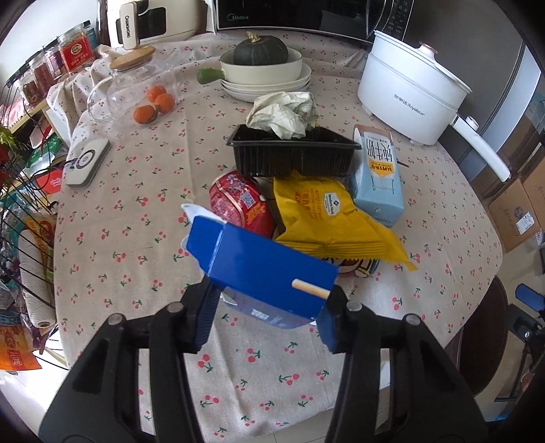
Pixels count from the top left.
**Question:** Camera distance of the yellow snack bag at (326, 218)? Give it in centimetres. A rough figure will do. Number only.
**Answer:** 15

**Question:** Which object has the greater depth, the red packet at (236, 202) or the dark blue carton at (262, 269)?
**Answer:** red packet

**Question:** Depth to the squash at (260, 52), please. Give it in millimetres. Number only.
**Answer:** 272

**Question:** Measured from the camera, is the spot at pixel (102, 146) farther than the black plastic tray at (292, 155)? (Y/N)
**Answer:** Y

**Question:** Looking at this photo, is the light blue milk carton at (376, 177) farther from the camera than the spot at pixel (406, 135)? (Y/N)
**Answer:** N

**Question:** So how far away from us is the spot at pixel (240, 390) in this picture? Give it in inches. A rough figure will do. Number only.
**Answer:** 5

